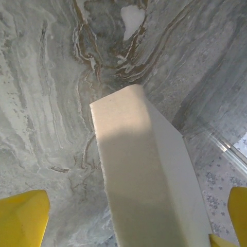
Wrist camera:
Compare the depth of the surface at [216, 83] and the paper box at [147, 170]; which is closer to the camera?

paper box at [147, 170]

How far is it from the surface at [69, 40] over to the paper box at [147, 170] (centimeters)? Roughly is fine.

8

Depth to the surface at [22, 68], please. In centimeters, please. Roughly is fine.

11

Camera-wise, the surface at [75, 179] or the surface at [69, 40], which is closer?

surface at [69, 40]

Which object has the greater depth, the surface at [63, 189] or the surface at [184, 11]?

surface at [63, 189]

Length of the straight line joining the surface at [75, 179] and the surface at [22, 68] (centimeters)? Roughly is fine.

15

Is it more than 15 centimeters from the camera to the surface at [16, 59]?

no

Not the pixel distance, the real one: how far is the surface at [63, 189] from the surface at [16, 59] (centimeters)? Roughly is fine.

17

